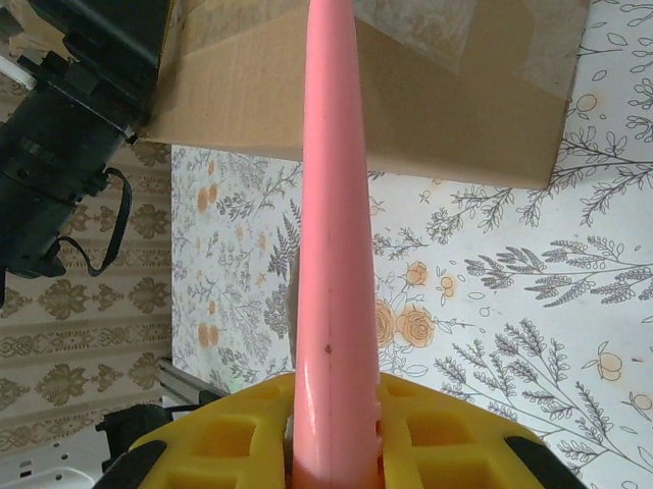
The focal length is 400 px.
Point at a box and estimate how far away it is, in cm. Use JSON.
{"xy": [465, 78], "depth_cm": 16.1}
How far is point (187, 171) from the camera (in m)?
0.66
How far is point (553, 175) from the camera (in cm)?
21.9
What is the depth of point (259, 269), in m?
0.47
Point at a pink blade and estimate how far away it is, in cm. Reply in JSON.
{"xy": [337, 381], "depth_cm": 6.6}
